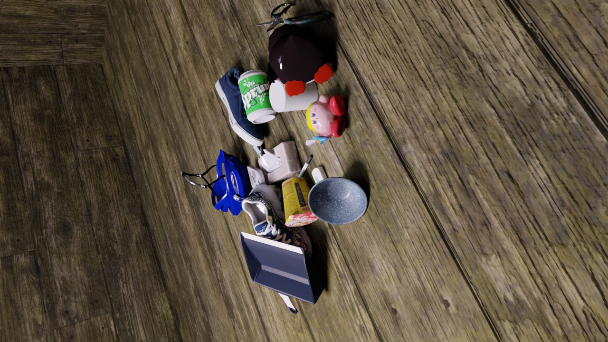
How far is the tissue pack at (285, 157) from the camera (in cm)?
127.0
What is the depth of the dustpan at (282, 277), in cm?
123.0
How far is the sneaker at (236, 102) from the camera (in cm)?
134.7
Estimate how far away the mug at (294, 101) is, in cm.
110.0
